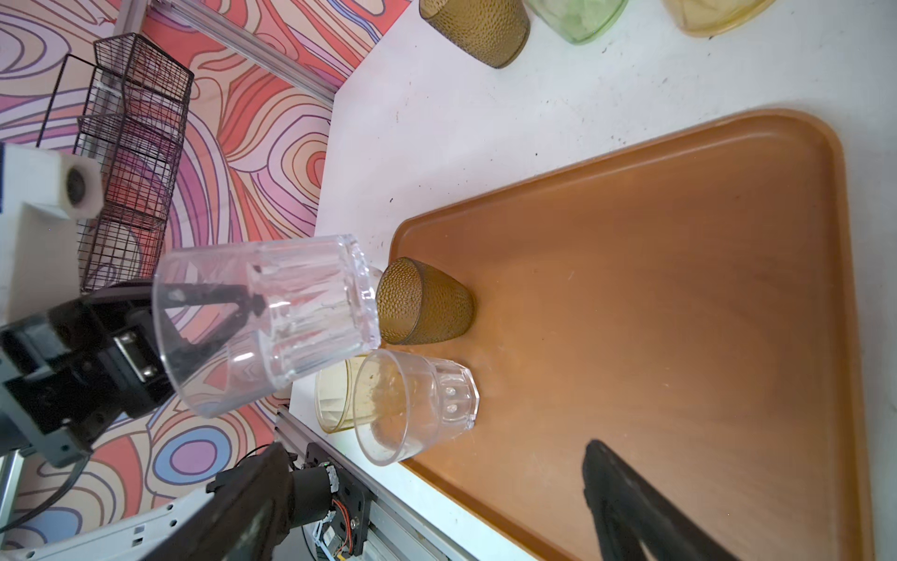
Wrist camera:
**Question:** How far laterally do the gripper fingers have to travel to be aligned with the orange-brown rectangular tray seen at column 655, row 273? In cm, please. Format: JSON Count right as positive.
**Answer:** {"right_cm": 14.8}

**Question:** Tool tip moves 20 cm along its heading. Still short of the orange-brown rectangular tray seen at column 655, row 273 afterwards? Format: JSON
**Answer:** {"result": false}

